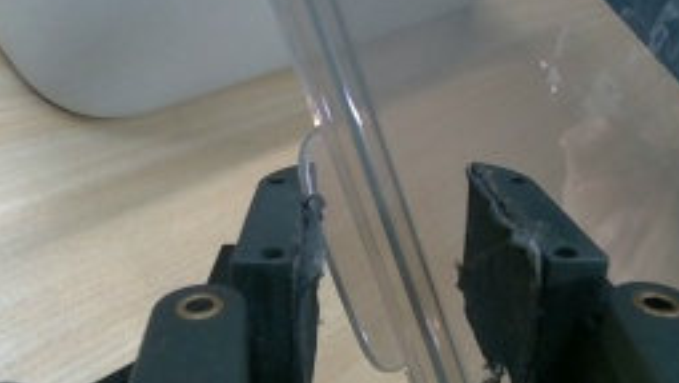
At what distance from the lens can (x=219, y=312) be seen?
0.069m

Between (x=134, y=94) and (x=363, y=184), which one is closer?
(x=363, y=184)

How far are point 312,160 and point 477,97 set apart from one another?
0.072 m

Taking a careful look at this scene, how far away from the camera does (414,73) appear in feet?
0.417

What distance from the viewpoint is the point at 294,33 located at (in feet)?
0.295

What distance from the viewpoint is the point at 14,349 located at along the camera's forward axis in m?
0.145

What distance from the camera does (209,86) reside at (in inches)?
8.30

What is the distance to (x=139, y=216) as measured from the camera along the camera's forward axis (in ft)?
0.593

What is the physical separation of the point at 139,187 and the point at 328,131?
114 mm

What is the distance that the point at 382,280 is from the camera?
91mm

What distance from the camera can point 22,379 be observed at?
0.143m

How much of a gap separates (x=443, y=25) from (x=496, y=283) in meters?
0.080

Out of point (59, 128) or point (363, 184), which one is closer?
point (363, 184)

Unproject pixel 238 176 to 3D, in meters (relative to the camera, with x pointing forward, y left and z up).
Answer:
(0.208, 0.036, 0.005)

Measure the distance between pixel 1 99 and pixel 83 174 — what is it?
3.4 cm

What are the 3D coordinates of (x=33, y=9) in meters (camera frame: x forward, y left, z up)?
(0.158, 0.085, 0.050)

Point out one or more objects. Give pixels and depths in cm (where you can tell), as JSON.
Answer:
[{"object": "lid", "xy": [605, 78]}, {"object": "tray", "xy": [113, 22], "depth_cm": 15.3}]
